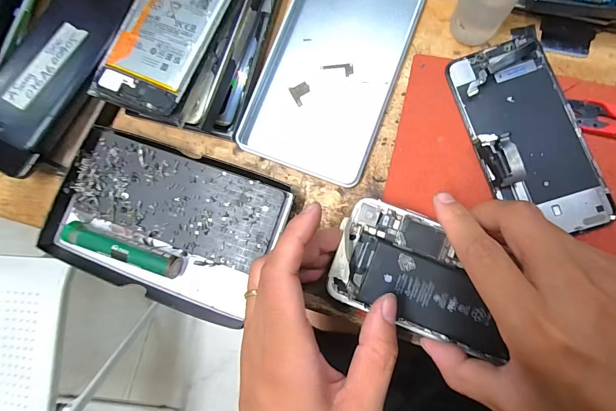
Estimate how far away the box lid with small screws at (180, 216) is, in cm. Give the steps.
Edges: (66, 173), (266, 254)
Physical size: about 16.3 cm
Size in the image = sqrt((266 - 66)^2 + (254 - 173)^2) = 216 px
Focal length: about 340 px
Depth = focal length * physical size / size in the image = 340 * 16.3 / 216 = 25.7 cm
